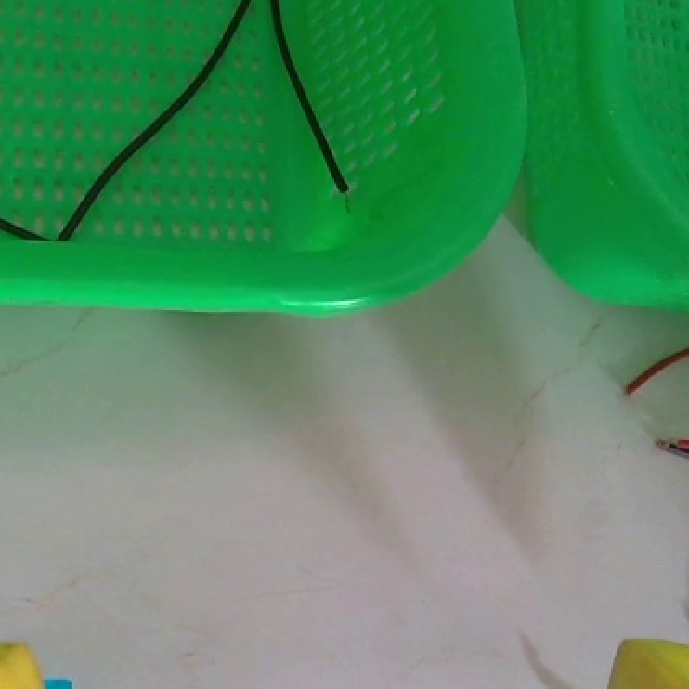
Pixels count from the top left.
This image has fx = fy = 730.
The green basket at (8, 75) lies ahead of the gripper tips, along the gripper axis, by 0.21 metres.
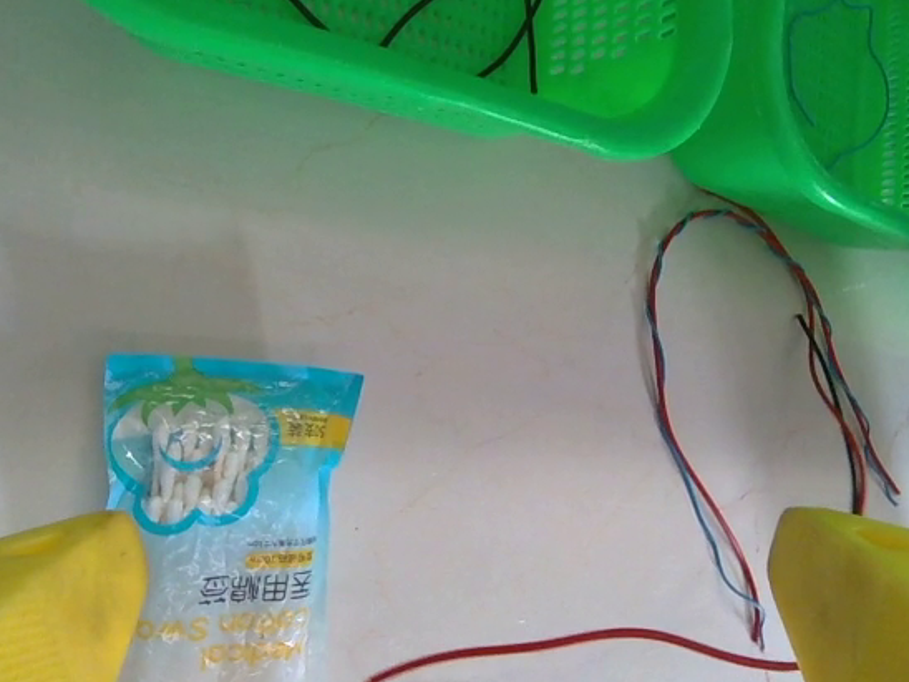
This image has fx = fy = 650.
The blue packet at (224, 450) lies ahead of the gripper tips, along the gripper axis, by 0.12 metres.
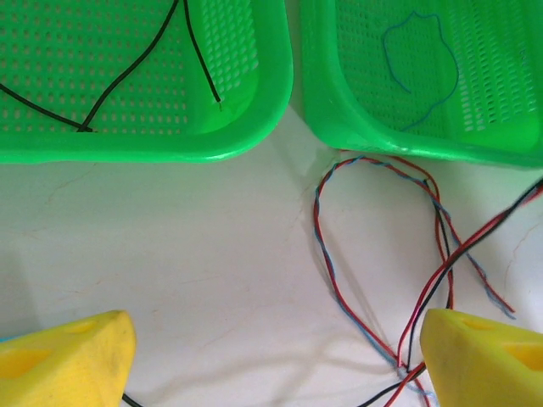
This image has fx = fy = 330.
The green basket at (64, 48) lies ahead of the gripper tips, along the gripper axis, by 0.20 metres.
